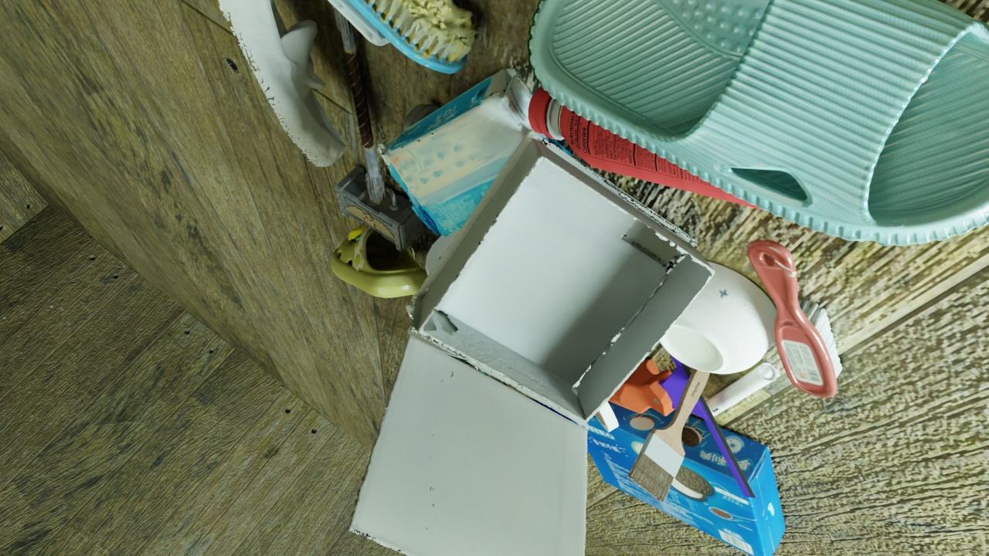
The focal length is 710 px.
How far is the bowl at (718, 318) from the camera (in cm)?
58.7
